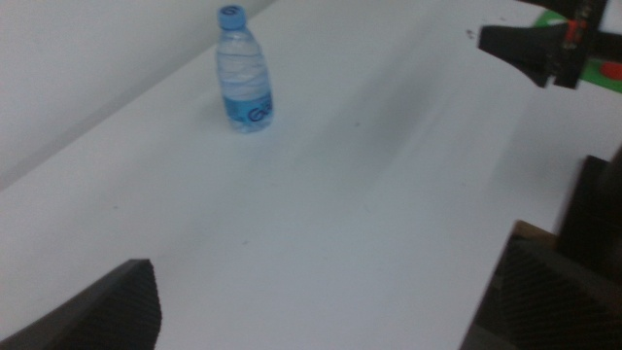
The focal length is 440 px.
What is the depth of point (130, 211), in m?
0.530
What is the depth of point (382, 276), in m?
0.467
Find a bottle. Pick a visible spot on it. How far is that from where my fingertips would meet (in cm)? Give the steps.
Where the fingertips would meet: at (329, 283), depth ≈ 11.9 cm
Bottle: at (243, 69), depth ≈ 52.6 cm
Forward = object depth − fingertip depth = 52.6 − 11.9 = 40.7 cm
Right of the fingertips ≈ -9.0 cm
Down from the fingertips ≈ -15.7 cm
Straight-line distance = √(forward² + right² + down²) = √(40.7² + (-9.0)² + (-15.7)²) = 44.5 cm
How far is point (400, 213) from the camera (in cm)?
51.7
